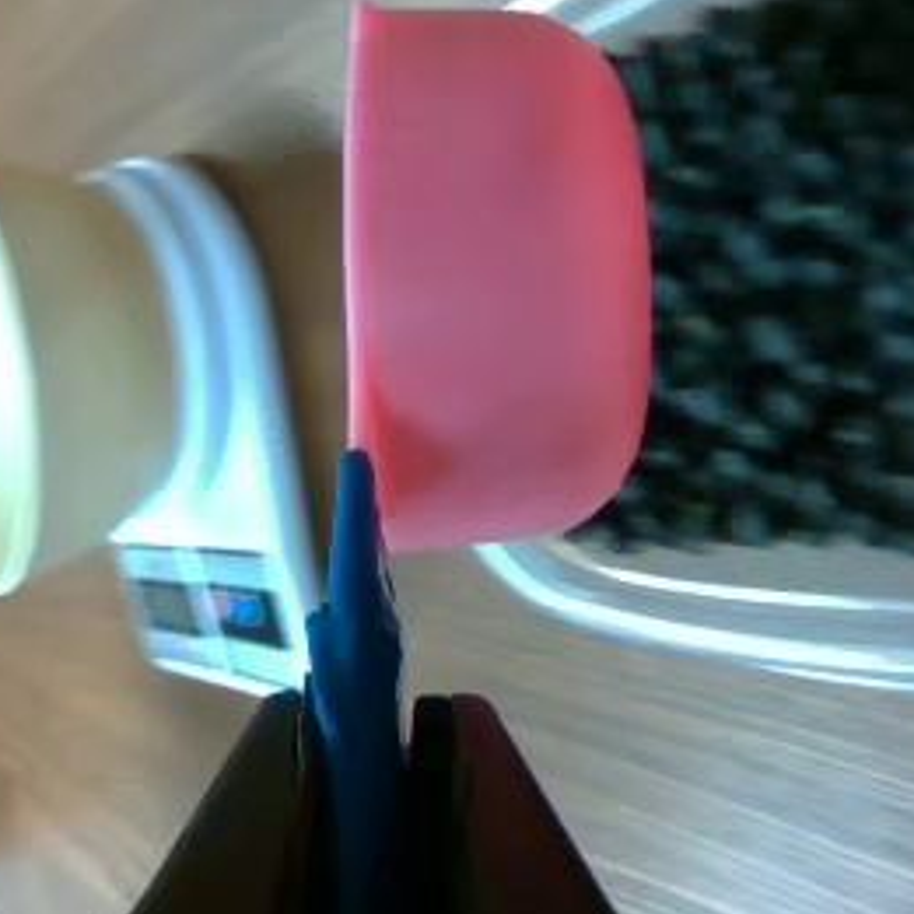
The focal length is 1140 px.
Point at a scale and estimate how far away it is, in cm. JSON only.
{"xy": [211, 548], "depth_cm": 45.0}
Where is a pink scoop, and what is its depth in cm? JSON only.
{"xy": [492, 176], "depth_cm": 13.1}
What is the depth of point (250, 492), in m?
0.414
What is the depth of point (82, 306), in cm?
37.5
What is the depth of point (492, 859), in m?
0.066
